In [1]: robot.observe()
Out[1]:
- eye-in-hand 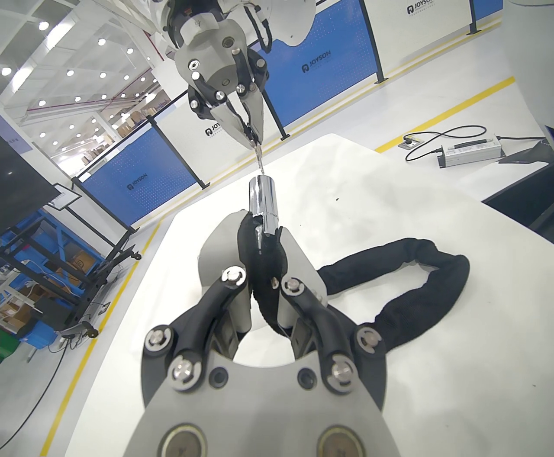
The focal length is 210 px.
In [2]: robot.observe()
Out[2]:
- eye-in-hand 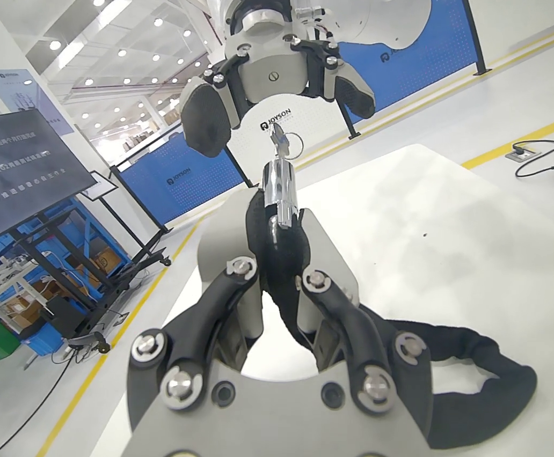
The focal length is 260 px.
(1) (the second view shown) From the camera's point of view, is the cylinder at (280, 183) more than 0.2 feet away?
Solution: Yep.
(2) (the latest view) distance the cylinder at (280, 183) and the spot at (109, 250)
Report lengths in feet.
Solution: 11 feet.
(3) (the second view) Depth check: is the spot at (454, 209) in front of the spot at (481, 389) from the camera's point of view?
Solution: Nope.
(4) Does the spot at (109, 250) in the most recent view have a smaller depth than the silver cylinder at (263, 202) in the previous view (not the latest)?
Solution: Nope.
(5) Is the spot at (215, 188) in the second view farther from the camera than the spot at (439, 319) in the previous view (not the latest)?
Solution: Yep.
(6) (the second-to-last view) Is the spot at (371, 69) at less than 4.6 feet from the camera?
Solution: Nope.
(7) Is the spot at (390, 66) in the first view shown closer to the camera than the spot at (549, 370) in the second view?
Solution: Nope.
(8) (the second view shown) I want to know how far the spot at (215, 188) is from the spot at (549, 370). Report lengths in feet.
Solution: 12 feet.
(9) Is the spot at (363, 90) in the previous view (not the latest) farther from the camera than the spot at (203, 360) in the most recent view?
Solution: Yep.
